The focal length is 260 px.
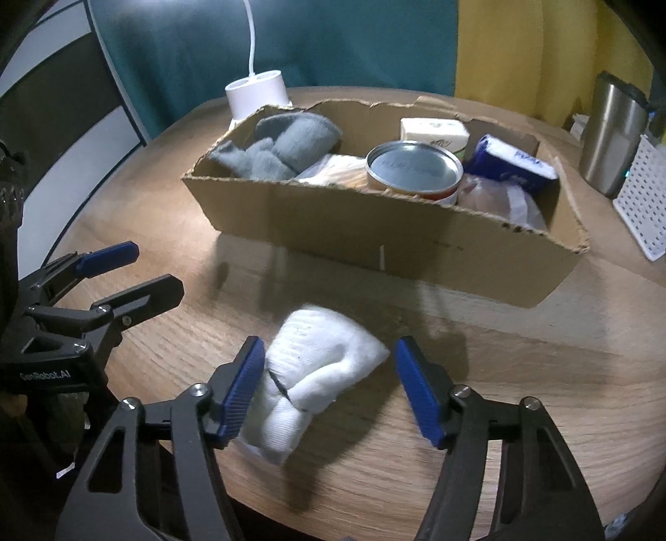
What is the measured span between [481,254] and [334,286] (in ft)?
0.306

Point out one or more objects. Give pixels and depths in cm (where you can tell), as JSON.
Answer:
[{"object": "white perforated basket", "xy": [645, 200]}, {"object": "cardboard box", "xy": [375, 237], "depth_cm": 13.5}, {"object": "blue tissue pack", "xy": [512, 165], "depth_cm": 11.9}, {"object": "tin can", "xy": [414, 167], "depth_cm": 13.0}, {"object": "steel tumbler", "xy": [612, 133]}, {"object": "white carton", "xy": [433, 129], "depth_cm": 14.4}]

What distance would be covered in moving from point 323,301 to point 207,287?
3.67 inches

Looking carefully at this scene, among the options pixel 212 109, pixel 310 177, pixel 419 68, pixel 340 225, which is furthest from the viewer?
pixel 212 109

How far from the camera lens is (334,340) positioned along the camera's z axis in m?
0.119

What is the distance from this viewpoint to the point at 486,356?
12.5cm

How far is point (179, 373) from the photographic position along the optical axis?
0.143 m

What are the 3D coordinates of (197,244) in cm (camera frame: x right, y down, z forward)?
(-12.2, -2.5, 20.9)

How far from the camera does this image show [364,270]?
0.557 feet

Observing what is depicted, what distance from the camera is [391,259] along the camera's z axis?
5.82 inches

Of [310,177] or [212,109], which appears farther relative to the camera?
[212,109]

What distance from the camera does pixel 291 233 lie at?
16.5 centimetres

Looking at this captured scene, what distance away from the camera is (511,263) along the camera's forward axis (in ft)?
0.352

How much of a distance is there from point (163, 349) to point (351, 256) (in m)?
0.154

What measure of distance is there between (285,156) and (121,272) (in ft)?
0.694

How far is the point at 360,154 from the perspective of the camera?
0.722 feet

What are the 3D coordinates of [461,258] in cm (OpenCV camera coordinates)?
(6.7, -0.7, 12.0)

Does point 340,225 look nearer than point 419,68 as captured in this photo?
Yes
